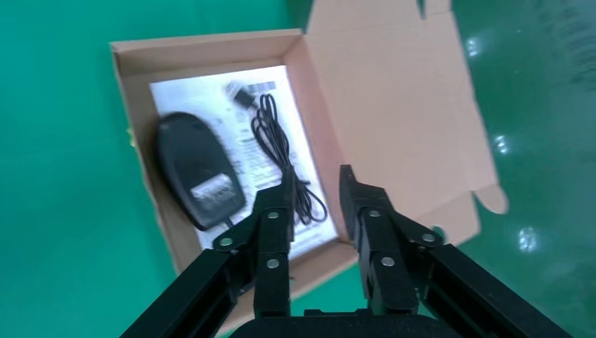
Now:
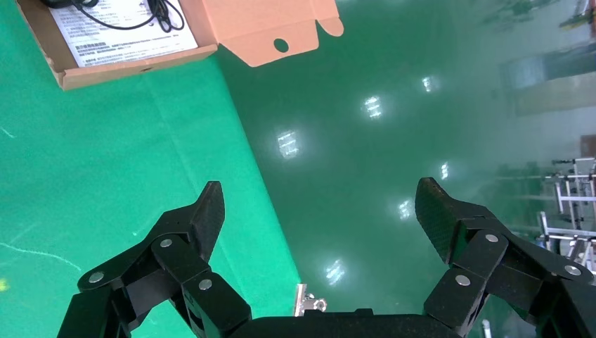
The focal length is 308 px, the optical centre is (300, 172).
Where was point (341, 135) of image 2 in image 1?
hidden
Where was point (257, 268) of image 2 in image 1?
out of view
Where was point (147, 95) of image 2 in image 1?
hidden
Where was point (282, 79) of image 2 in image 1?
hidden
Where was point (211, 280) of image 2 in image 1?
on the gripper
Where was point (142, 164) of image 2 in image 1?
out of view
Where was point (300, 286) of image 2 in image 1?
out of view
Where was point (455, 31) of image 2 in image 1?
out of view
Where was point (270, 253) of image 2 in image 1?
out of view
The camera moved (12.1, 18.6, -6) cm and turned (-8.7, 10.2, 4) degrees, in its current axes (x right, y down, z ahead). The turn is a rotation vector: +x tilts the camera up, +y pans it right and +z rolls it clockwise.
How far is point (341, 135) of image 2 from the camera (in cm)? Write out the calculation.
In image 1: hidden, so can't triangulate
Estimated depth ≈ 59.4 cm
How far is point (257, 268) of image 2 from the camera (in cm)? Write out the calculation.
In image 1: out of view, so can't triangulate
Estimated depth ≈ 47.4 cm
